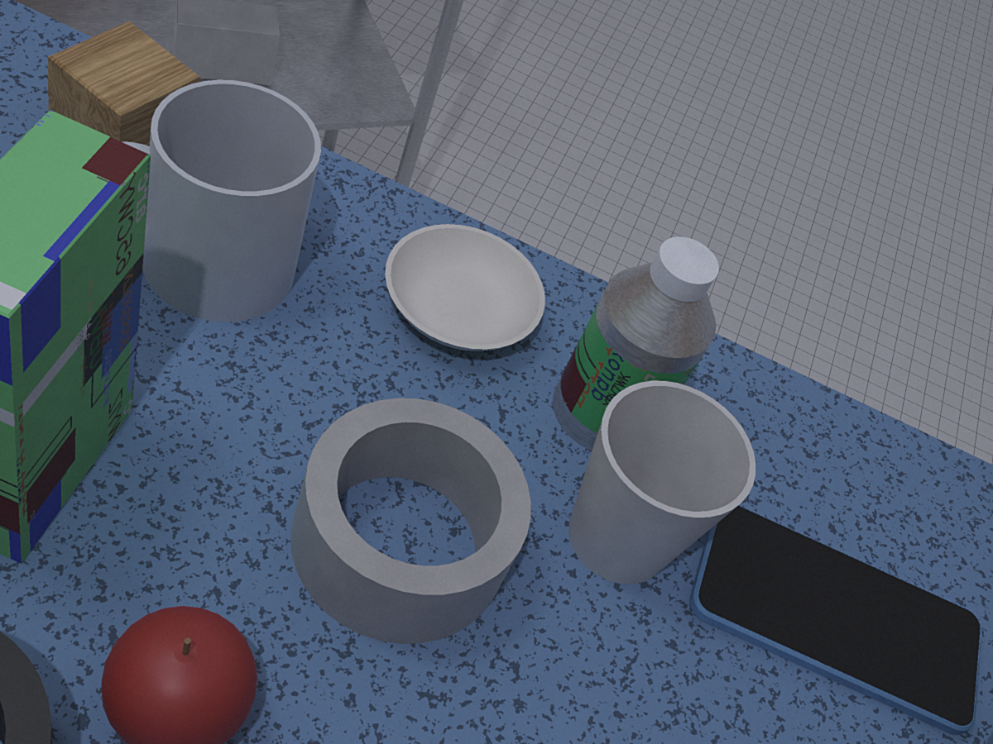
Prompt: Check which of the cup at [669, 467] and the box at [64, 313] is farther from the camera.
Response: The cup.

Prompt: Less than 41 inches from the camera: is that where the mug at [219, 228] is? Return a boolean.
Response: True

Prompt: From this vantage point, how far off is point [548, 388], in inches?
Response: 27 inches.

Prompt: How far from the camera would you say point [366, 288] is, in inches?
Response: 27 inches.

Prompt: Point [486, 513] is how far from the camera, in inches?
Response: 23 inches.

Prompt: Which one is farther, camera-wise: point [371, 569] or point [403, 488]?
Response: Point [403, 488].

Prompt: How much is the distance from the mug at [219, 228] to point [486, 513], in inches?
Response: 7 inches.

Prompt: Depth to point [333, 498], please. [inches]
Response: 22 inches.

